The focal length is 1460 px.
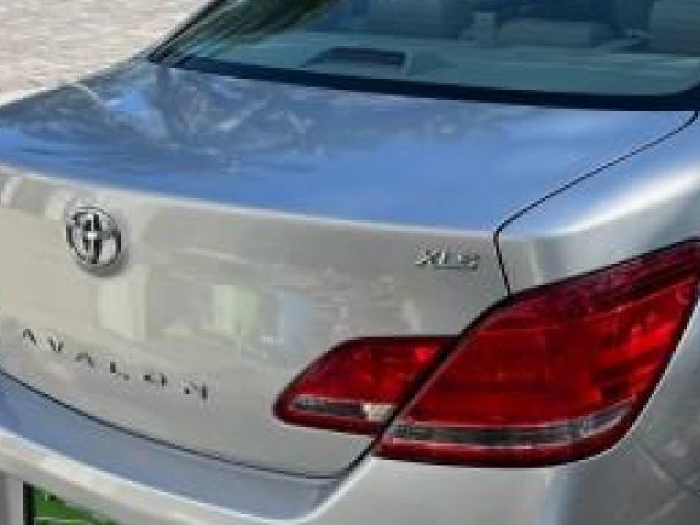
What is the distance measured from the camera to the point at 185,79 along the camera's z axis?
2889mm

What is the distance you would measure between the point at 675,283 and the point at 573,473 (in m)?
0.31

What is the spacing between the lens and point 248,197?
215 centimetres

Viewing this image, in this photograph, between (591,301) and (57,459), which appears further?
(57,459)

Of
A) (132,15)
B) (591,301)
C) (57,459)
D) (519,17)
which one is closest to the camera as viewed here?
(591,301)

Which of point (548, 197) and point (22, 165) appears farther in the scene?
point (22, 165)

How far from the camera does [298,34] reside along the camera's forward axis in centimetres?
302

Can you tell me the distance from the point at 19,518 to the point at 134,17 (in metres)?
10.2

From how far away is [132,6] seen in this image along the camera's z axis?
13.1m

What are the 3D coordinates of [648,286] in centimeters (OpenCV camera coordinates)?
(41, 3, 198)

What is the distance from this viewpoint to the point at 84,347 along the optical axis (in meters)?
2.39

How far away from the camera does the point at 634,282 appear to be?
196 cm

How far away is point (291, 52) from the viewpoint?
9.57 ft

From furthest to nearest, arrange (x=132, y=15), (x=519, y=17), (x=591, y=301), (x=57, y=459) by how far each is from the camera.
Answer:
(x=132, y=15)
(x=519, y=17)
(x=57, y=459)
(x=591, y=301)

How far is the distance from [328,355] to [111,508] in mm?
469

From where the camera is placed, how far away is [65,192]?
2379 millimetres

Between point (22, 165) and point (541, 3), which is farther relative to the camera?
point (541, 3)

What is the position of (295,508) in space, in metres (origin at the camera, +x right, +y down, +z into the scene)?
(-0.07, 0.34, 2.07)

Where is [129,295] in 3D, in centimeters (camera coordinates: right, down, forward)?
(-33, 5, 229)

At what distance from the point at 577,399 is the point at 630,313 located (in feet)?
0.47

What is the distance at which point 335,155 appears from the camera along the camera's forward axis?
2.25 m

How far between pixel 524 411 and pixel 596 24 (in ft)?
3.58

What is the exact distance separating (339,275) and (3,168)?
0.78 meters
